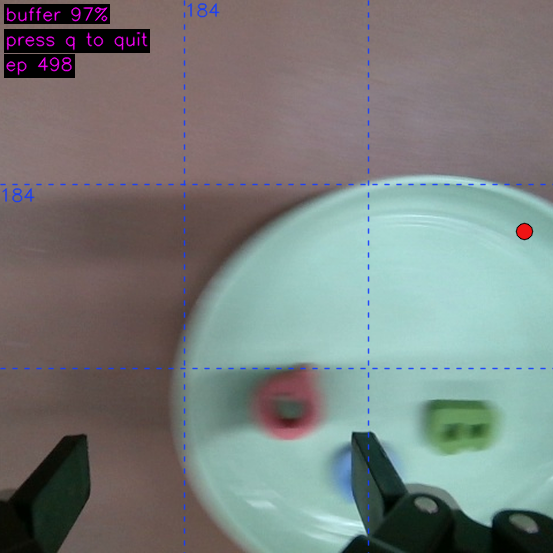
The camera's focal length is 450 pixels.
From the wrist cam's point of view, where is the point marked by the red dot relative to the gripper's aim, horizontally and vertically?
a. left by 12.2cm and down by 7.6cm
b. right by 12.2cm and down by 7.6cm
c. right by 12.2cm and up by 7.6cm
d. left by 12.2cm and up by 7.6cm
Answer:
c
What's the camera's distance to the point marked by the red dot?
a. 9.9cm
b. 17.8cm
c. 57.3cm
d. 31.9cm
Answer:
b
